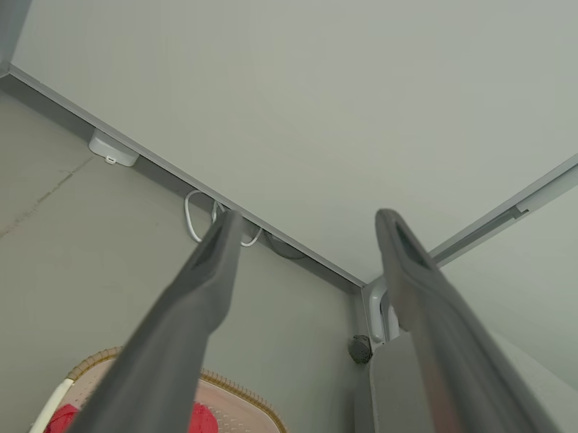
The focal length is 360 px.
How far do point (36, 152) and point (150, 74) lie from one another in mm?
257

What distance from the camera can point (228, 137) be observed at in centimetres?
71.2

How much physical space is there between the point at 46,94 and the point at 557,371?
5.382 feet

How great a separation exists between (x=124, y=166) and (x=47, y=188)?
165mm

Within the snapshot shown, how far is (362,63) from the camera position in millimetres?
598

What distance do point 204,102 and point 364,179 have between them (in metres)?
0.358

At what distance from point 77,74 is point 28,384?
50.5cm

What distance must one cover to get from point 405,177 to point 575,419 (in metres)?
0.527

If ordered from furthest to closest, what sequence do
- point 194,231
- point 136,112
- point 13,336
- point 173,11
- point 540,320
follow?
point 540,320 → point 194,231 → point 136,112 → point 173,11 → point 13,336

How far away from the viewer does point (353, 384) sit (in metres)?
0.833

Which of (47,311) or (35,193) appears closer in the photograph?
(47,311)

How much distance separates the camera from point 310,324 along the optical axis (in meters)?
0.864

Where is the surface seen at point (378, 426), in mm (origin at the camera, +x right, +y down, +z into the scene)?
(157, 369, 626)

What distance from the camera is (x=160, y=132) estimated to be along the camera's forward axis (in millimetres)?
717

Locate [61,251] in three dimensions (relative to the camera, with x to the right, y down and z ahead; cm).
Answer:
(-36.5, 5.6, 60.0)

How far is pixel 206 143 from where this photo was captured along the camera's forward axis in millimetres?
725

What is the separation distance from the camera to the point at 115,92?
0.670 m

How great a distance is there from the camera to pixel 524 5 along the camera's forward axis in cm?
51.4

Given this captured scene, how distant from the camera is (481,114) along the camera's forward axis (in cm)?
63.9

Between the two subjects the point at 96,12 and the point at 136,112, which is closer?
the point at 96,12

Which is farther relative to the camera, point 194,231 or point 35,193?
point 194,231

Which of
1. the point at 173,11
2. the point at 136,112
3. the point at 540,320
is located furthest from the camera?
the point at 540,320

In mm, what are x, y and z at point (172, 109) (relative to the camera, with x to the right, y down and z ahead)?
(-220, -204, 682)
